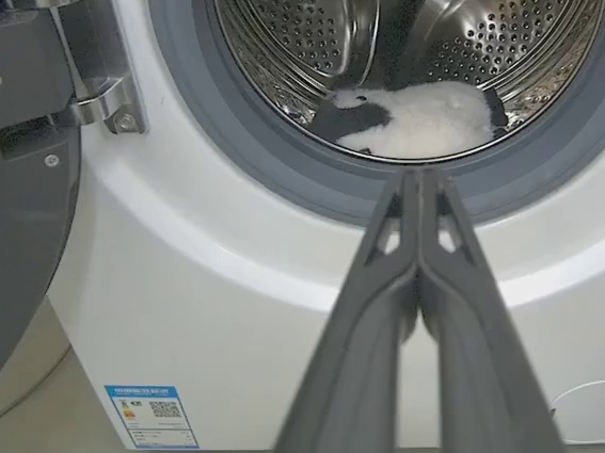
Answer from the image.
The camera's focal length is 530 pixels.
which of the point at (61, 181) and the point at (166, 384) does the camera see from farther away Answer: The point at (166, 384).
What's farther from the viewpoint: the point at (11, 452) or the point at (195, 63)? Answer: The point at (11, 452).
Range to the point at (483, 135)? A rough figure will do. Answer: ~509 mm.
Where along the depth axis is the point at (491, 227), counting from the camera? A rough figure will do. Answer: ~407 mm.
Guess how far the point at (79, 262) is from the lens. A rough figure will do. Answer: ~470 mm.
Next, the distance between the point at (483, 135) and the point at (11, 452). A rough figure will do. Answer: ~640 mm.
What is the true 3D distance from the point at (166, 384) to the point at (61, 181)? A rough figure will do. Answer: ~263 mm.
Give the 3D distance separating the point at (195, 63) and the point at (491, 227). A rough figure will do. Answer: ~252 mm.
